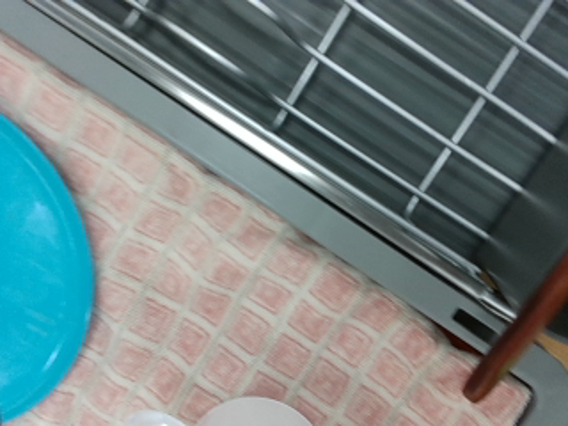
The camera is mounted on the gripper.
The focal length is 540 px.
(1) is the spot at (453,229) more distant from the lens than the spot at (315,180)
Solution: Yes
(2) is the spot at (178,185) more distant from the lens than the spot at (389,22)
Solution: No
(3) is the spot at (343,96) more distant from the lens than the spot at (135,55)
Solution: Yes
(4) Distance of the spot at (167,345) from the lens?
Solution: About 27.0 centimetres from the camera.
